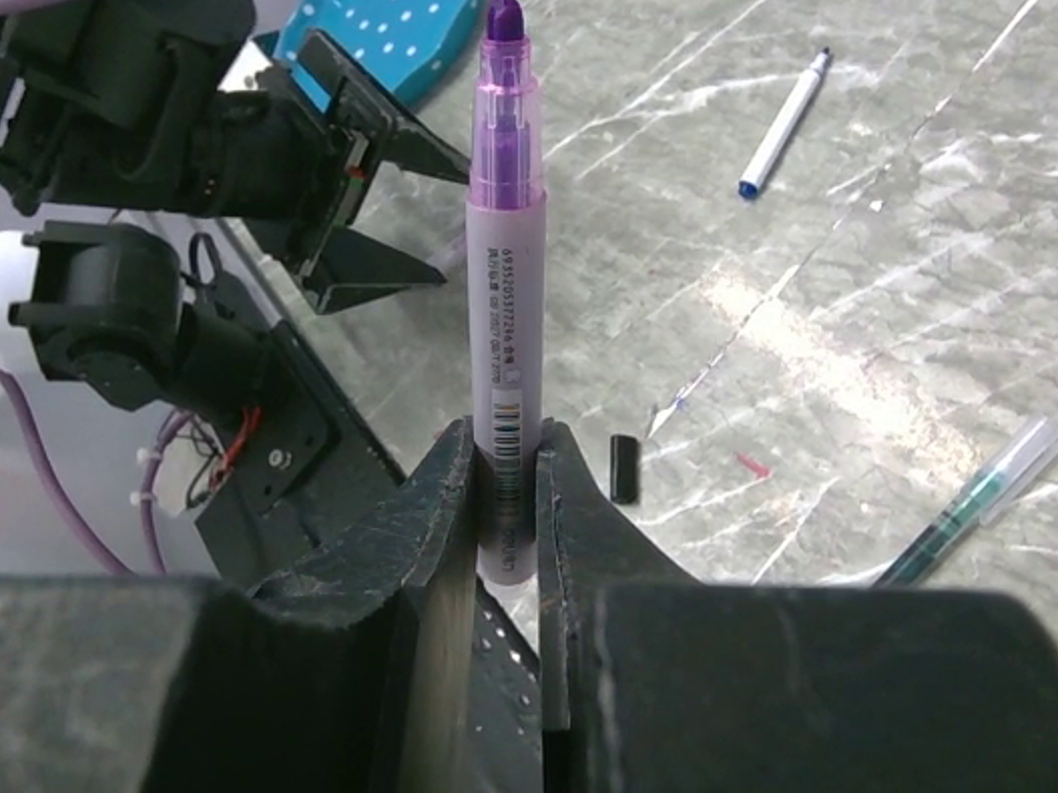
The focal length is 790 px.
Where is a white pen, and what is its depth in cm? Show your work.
Position in the image: (769, 151)
Edge pixels: (743, 197), (824, 49)
Apparent size = sqrt((824 - 743)^2 + (197 - 49)^2) = 169 px
Real size: about 8.7 cm
Depth = focal length * real size / apparent size = 790 * 8.7 / 169 = 40.7 cm
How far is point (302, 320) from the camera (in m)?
0.531
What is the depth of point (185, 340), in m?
0.461
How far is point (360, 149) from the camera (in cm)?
36.7
